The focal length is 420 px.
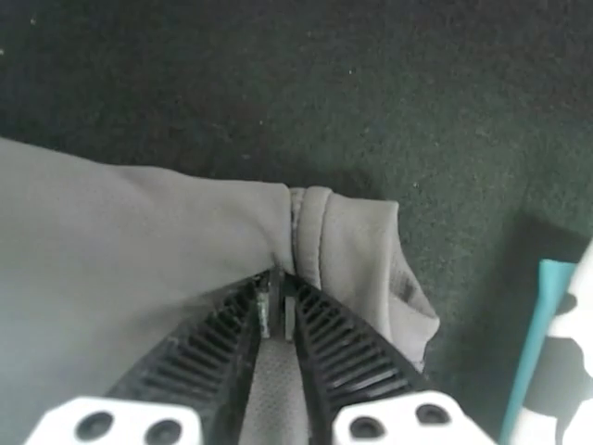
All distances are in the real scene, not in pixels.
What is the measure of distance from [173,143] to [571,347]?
0.13 metres

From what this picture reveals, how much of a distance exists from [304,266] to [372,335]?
0.04 meters

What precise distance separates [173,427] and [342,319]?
0.05 m

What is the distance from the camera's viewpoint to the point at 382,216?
132 millimetres

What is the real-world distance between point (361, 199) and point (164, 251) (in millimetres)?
65

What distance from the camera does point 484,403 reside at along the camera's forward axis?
0.467 ft

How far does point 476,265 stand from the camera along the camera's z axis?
0.14 m

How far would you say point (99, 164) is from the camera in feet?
0.43

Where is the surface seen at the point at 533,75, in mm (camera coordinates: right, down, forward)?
(81, -47, 142)

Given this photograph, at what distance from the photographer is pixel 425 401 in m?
0.08

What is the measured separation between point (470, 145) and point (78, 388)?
0.15m

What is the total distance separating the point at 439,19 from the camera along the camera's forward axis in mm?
140

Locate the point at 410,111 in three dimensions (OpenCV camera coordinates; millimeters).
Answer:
(39, -35, 140)

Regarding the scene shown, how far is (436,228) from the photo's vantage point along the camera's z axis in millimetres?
140

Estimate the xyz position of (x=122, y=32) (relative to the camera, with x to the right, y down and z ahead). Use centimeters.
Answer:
(-5.3, -5.7, 13.3)

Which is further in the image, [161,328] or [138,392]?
[161,328]

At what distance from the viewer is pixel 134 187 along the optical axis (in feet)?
0.43

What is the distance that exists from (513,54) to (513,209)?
52mm

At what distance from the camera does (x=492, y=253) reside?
0.14m

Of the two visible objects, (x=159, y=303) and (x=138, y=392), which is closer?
(x=138, y=392)

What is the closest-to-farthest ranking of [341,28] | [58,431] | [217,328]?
[58,431] → [217,328] → [341,28]

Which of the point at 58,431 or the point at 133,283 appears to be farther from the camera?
the point at 133,283

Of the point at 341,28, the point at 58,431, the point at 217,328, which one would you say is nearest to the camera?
the point at 58,431
